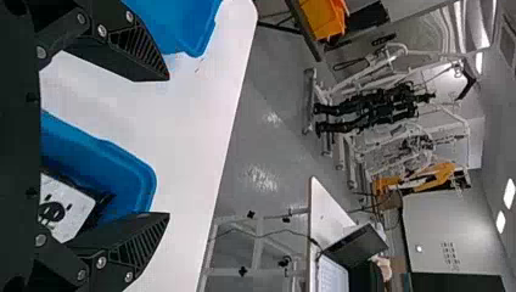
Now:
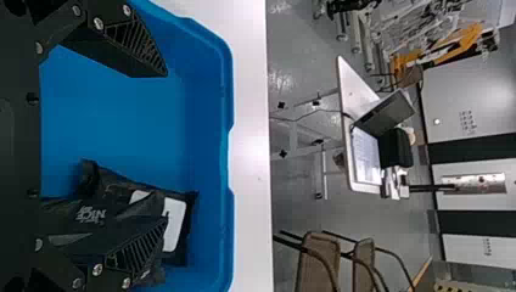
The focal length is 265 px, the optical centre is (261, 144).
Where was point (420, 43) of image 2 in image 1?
[399, 170]
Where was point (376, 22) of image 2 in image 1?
[359, 145]
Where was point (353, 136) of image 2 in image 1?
[319, 267]
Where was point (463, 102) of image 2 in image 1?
[444, 233]
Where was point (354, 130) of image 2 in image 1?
[321, 259]
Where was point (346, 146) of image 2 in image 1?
[309, 278]
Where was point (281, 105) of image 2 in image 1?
[251, 214]
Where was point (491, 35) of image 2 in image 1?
[462, 175]
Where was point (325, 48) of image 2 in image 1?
[310, 161]
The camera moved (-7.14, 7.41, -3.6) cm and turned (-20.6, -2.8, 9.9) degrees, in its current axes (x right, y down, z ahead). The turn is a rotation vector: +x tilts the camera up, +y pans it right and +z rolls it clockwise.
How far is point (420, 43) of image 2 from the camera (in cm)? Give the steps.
Match in image 1: (399, 170)
Lens distortion: small
Corrected for the turn = (399, 170) rotated by (20.6, 2.8, -9.9) degrees = (417, 45)
Disparity in x = 417 − 420 = -3 px, too small to triangulate
Depth by eye ≈ 444.6 cm
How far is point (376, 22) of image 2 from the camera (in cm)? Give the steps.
Match in image 1: (359, 145)
Lens distortion: small
Corrected for the turn = (359, 145) rotated by (20.6, 2.8, -9.9) degrees = (372, 24)
Disparity in x = 372 − 376 = -4 px, too small to triangulate
Depth by eye ≈ 463.8 cm
